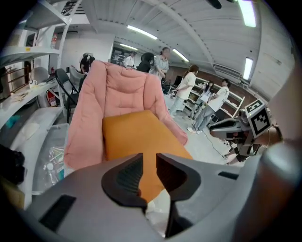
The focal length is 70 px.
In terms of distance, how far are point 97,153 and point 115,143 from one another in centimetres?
8.4

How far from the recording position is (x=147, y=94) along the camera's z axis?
65.1 cm

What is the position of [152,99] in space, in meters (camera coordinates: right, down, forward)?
(0.015, -0.181, 0.633)

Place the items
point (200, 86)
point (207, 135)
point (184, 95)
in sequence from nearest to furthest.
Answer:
point (184, 95), point (207, 135), point (200, 86)

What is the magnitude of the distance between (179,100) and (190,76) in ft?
2.152

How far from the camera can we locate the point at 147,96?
0.648 m

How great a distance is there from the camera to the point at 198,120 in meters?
1.729

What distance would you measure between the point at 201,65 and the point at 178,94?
3576mm

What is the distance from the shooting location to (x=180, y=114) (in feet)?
8.831

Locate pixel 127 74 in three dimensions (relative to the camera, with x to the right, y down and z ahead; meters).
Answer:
(-0.196, -0.385, 0.535)

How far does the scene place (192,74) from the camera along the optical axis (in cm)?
139.9

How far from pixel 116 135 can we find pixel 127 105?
35.5 cm

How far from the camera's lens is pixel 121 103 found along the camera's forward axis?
0.567m

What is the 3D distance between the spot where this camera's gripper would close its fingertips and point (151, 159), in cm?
18.2

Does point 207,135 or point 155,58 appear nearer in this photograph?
point 155,58

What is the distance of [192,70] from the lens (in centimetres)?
141.3

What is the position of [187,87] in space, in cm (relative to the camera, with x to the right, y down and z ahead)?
(92.2, -78.0, 154.9)

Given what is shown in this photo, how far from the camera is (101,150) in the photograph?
0.261 meters

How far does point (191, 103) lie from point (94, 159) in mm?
4499

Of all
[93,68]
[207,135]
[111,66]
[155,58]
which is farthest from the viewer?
[207,135]

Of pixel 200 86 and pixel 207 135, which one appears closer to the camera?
pixel 207 135

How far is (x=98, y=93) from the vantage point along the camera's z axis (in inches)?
15.95

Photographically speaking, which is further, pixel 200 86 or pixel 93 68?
pixel 200 86

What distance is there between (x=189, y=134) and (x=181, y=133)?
1.618 metres

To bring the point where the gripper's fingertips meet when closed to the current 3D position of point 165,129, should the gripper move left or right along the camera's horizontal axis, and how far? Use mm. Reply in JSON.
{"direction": "right", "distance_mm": 80}

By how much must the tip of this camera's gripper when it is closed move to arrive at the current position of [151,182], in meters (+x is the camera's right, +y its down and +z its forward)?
(-0.004, 0.164, 0.089)

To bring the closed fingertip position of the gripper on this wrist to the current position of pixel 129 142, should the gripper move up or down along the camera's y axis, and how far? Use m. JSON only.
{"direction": "down", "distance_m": 0.048}
